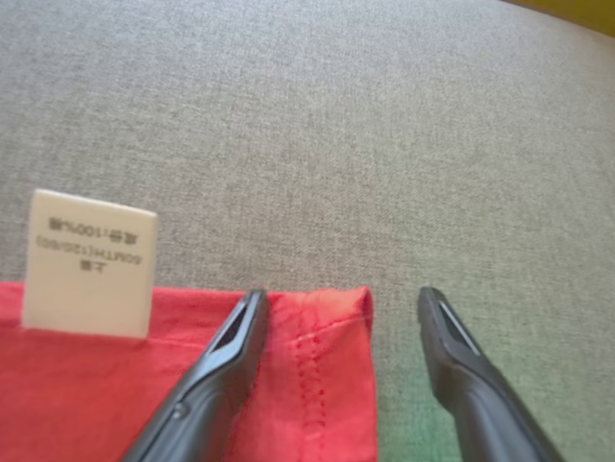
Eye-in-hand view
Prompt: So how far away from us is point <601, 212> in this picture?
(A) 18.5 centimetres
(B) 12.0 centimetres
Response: A

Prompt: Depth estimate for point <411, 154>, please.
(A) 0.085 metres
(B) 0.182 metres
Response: B

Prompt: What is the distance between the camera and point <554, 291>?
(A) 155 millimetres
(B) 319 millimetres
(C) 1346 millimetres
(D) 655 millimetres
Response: A

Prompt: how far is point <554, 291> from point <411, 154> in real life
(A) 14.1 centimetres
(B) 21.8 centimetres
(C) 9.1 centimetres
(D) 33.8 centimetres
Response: C

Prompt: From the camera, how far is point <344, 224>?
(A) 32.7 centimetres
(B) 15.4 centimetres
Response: B

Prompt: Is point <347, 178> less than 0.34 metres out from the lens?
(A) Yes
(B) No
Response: A

